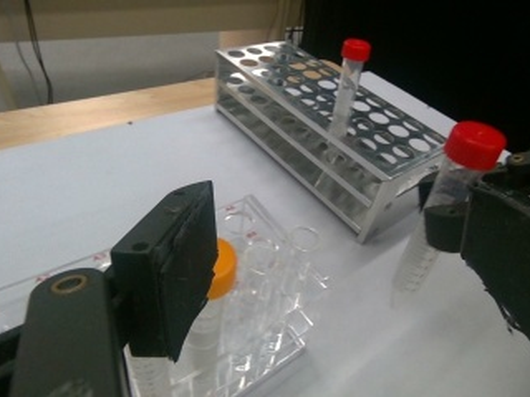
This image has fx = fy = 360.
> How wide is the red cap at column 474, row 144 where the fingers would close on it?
About 2.0cm.
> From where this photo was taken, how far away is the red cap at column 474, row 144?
The depth is 13.7cm.
